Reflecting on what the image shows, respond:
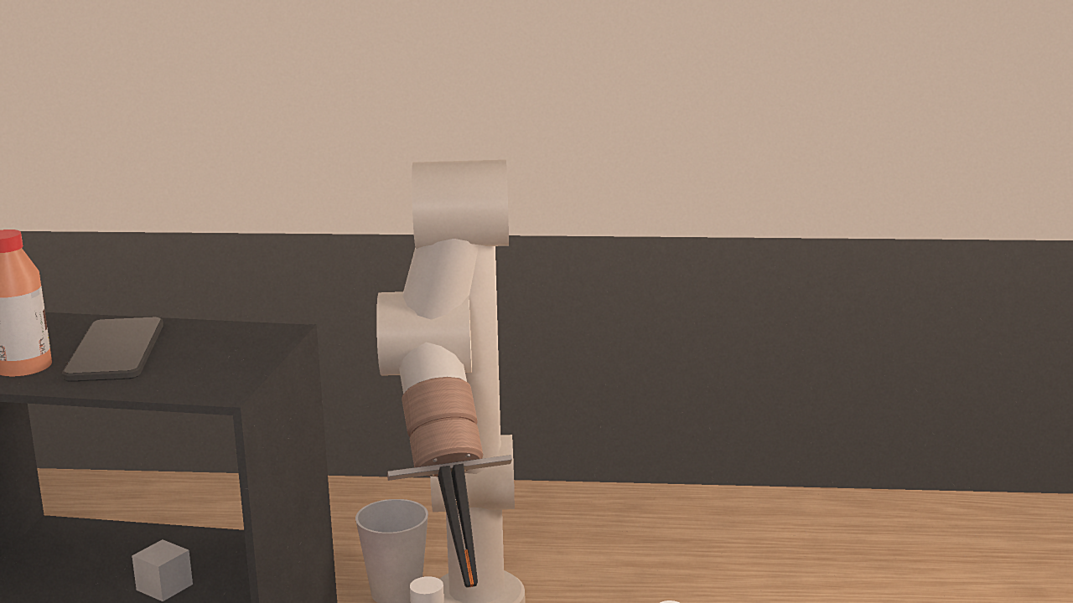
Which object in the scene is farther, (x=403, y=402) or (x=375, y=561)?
(x=375, y=561)

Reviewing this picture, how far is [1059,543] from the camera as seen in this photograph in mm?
1942

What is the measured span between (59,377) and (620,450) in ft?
9.382

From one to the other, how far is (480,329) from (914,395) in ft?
10.072

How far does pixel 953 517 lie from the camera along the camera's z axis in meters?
2.013

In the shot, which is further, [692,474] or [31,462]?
[692,474]

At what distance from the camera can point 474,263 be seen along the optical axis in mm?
1523

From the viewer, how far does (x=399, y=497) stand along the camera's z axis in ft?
6.904

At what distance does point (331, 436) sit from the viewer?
4188 millimetres

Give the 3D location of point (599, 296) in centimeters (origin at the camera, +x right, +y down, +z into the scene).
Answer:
(23.3, -2.0, 529.7)

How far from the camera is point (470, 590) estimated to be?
1.753 m

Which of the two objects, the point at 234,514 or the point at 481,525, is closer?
the point at 481,525

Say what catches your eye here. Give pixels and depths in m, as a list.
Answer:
- block (162, 569): 1.376 m

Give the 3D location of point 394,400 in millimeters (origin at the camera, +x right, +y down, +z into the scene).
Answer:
(-436, 305, 4426)

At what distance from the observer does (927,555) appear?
6.290 feet

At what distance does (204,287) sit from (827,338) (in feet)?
7.643

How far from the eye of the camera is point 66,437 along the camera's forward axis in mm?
4217

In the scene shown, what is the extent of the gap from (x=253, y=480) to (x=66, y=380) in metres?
0.195
